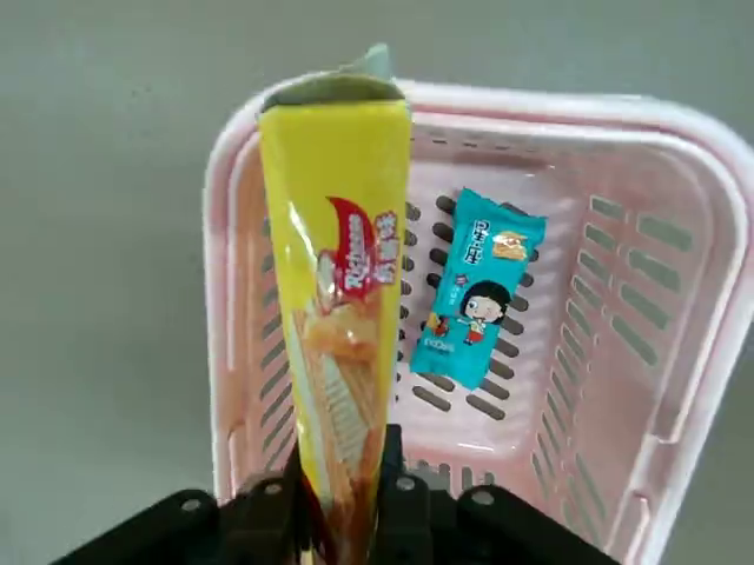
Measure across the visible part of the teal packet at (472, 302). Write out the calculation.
Real span ≈ 11.6 cm
Opposite edges: (448, 375), (504, 209)
Span in pixels = √((504 - 448)² + (375 - 209)²) = 175 px
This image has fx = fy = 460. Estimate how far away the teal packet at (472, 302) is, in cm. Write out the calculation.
Depth = focal length · real span / span in pixels = 460 · 11.6 / 175 = 30.5 cm
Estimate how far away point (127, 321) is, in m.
0.380
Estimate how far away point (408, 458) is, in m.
0.353
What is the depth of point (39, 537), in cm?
48.1
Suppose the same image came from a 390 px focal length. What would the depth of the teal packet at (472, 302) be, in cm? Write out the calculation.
Depth = focal length · real span / span in pixels = 390 · 11.6 / 175 = 25.9 cm
